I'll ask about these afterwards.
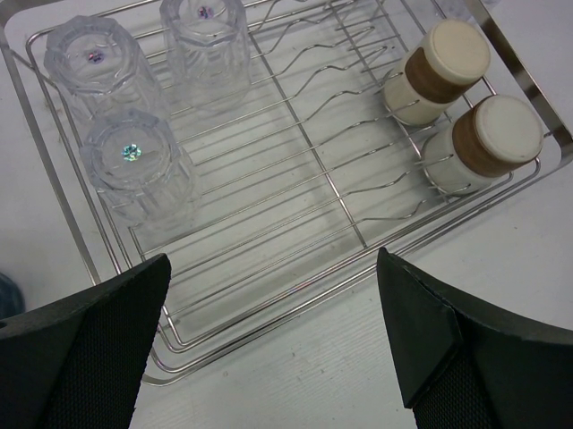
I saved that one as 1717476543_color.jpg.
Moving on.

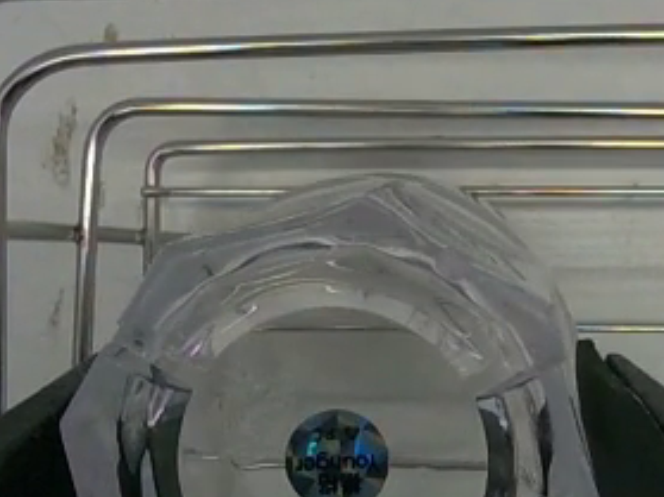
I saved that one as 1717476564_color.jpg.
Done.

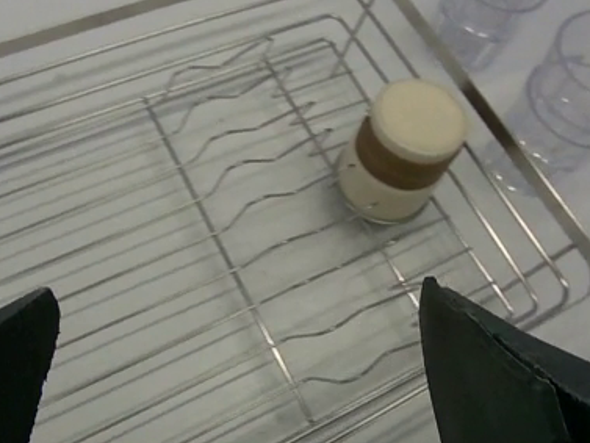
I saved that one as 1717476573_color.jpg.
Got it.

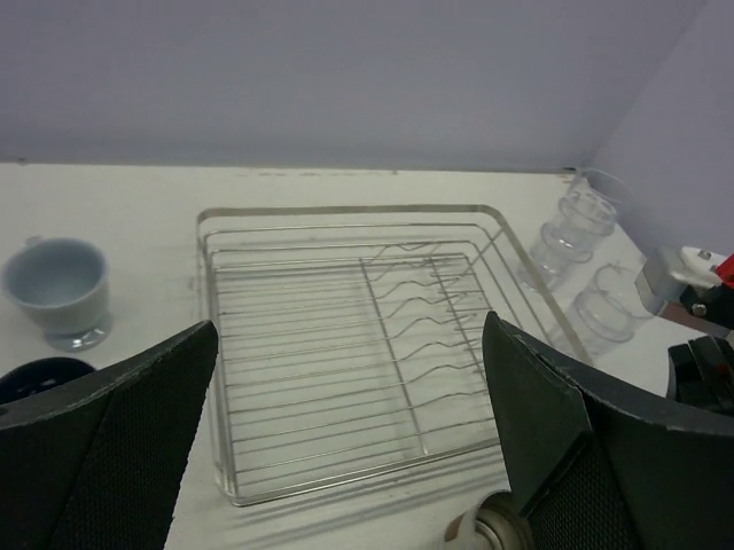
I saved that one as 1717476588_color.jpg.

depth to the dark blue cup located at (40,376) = 37.3 centimetres
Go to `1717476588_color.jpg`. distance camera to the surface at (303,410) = 48.8 centimetres
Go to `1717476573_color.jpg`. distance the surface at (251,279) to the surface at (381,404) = 12.8 centimetres
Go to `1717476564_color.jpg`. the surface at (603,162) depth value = 22.2 centimetres
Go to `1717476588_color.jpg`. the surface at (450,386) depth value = 55.5 centimetres
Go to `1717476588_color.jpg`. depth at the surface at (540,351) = 10.7 centimetres
